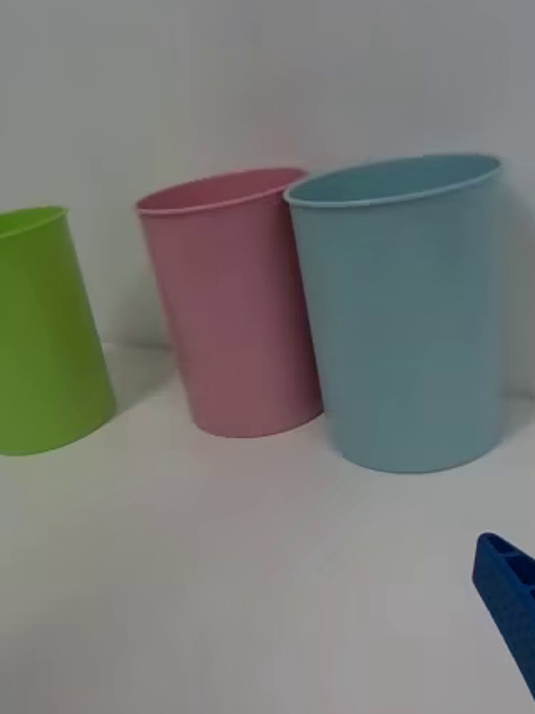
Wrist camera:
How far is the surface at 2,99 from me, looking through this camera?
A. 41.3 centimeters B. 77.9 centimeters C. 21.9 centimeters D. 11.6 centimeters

B

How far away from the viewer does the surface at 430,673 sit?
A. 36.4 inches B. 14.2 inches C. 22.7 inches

B

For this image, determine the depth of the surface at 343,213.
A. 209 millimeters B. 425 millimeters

B

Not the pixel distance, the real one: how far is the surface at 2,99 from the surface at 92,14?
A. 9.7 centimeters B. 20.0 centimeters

B

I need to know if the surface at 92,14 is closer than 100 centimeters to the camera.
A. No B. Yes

B

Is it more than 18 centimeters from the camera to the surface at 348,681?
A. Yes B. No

A

